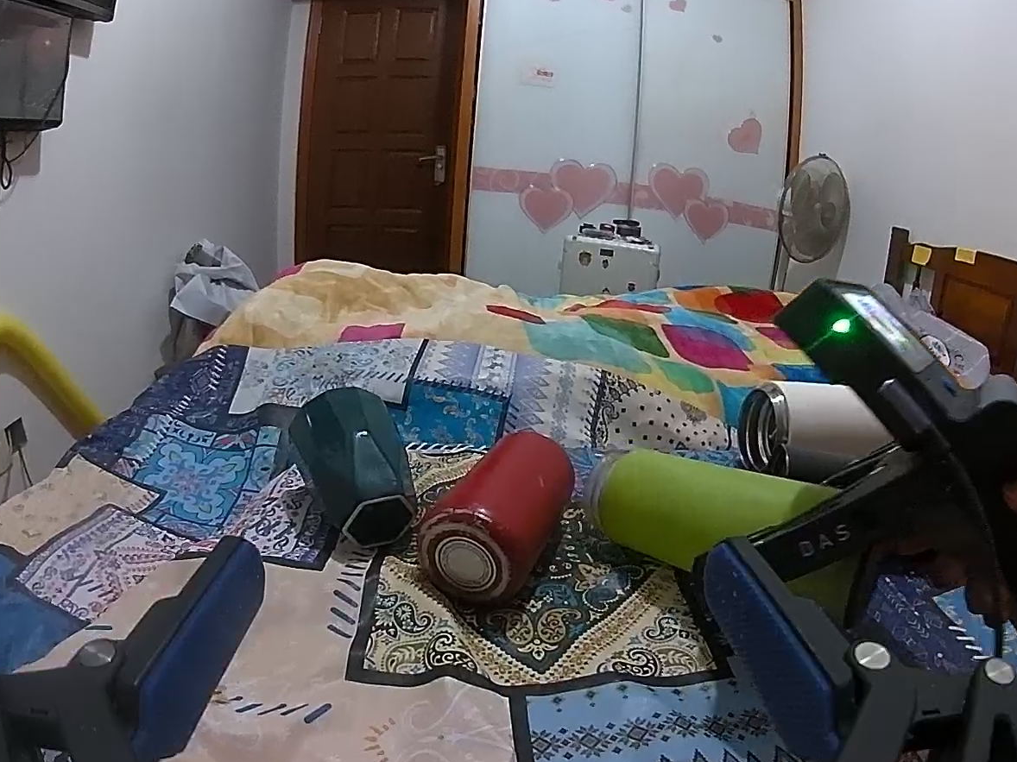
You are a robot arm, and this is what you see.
With the origin at the fan and x increasing to the left in the image, is the dark green faceted cup seen at (356, 468)'s x coordinate positive or negative? Answer: positive
If both were identical tools, which would look smaller to this wrist camera, the fan or the dark green faceted cup seen at (356, 468)? Answer: the fan
To drag a cursor across this photo from the fan to the red cup seen at (498, 514), which way would you move the mouse, left or right? Answer: left
